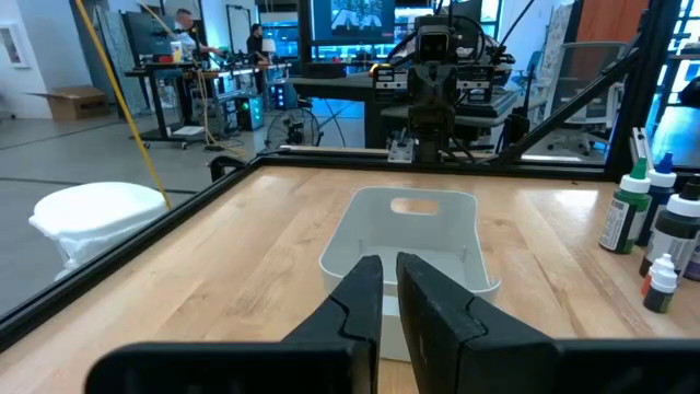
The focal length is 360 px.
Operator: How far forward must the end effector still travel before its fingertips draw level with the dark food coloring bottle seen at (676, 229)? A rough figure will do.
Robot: Approximately 23 cm.
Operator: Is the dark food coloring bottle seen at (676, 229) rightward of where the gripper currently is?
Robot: Yes.
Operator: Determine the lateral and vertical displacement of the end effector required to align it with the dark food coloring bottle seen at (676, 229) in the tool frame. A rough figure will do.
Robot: 32 cm right, then 9 cm down.
